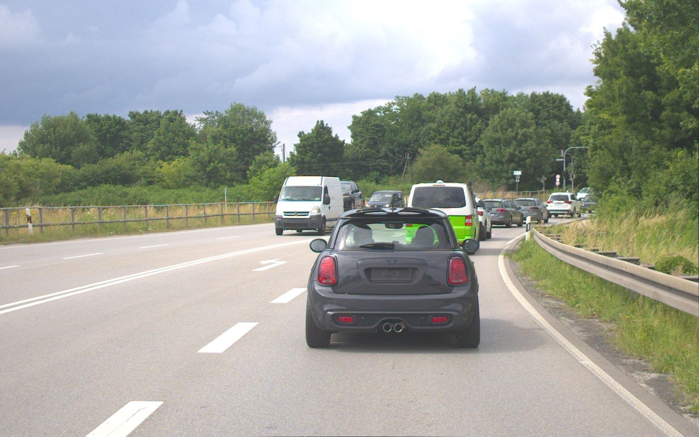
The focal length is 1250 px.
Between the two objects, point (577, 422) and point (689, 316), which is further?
point (689, 316)

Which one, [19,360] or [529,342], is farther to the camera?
[529,342]

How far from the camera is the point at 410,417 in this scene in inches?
341

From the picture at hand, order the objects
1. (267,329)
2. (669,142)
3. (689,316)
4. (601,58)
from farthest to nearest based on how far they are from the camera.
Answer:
(601,58)
(669,142)
(267,329)
(689,316)

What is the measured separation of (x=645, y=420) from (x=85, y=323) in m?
8.36

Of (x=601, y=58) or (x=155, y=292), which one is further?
(x=601, y=58)

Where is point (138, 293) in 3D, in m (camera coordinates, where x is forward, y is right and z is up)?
(19.85, -3.32, -1.25)

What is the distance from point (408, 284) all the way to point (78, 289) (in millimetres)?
10048

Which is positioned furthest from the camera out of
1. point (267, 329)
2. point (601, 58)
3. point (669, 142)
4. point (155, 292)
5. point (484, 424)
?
point (601, 58)

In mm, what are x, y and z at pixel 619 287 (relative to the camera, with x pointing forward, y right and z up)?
(16398, 3586, -963)

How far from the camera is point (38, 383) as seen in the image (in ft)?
33.3

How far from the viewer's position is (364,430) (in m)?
8.06

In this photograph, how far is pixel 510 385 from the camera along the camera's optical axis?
10174 millimetres

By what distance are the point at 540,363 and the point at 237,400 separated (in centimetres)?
332

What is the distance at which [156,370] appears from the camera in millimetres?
10924

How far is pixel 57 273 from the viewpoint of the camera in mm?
25083

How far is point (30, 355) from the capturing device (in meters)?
11.9

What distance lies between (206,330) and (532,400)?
5.86m

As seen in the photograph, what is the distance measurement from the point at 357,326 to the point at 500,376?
1651mm

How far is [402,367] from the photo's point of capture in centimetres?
1125

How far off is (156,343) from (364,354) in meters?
2.37

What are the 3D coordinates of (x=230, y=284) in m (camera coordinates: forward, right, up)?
(21.86, -2.04, -1.23)

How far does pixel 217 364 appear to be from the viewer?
11369 mm
